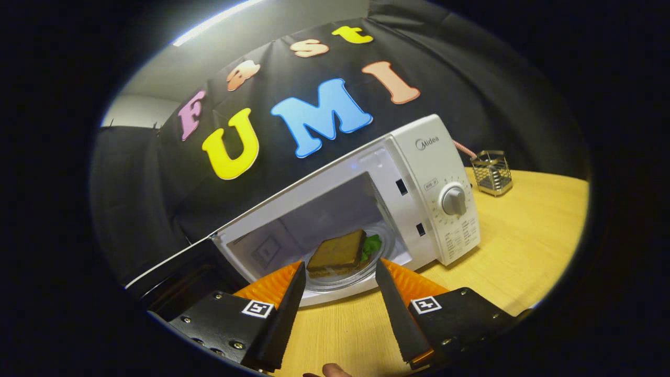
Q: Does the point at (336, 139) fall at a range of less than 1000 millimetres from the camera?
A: yes
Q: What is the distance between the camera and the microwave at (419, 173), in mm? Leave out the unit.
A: 177
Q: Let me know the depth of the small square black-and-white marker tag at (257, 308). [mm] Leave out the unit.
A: 57
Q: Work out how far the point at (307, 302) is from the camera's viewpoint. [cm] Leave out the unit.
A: 28.1
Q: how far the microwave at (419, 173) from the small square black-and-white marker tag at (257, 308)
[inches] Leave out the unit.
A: 7.8
